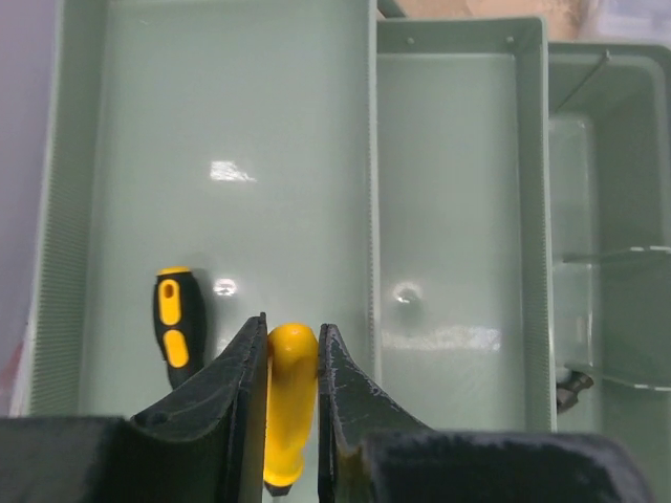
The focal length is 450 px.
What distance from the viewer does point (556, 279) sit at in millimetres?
440

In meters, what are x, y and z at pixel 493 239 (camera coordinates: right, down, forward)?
(0.107, -0.008, 0.309)

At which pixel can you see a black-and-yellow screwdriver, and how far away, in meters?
(179, 330), 0.218 meters

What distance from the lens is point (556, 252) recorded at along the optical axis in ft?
1.452

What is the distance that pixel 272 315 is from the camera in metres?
0.238

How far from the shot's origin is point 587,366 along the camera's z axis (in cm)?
42.4

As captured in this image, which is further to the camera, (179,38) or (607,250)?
(607,250)

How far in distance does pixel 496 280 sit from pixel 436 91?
0.142 metres

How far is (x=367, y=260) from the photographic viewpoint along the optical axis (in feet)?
0.771

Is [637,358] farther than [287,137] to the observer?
Yes

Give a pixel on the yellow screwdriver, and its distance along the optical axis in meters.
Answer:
[293,410], 0.151 meters

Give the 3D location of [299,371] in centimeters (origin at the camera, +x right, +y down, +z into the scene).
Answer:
(-1.2, 3.8, 14.2)

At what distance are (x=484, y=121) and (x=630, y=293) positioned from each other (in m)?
0.206

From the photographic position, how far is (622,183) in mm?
404

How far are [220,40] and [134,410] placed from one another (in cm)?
21.1

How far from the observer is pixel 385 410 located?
3.09 inches

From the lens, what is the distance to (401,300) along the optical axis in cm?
31.1

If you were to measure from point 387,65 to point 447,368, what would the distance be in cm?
22.1

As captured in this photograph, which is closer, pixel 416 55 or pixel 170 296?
pixel 170 296
